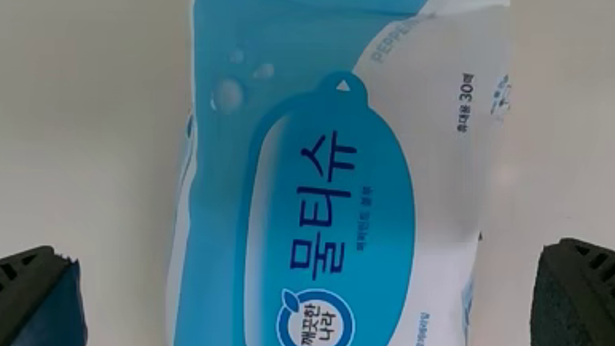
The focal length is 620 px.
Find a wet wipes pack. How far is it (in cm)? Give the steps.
Pixel: (348, 93)
Endpoints: (177, 191), (480, 218)
Span in the image = √((480 − 177)² + (218 − 191)²) = 304 px
Actual span ≈ 7.0 cm
Distance = focal length × actual span / span in the image = 620 × 7.0 / 304 = 14.3 cm
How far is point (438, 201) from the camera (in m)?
0.143
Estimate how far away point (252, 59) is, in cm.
13.8
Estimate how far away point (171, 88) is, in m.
0.196
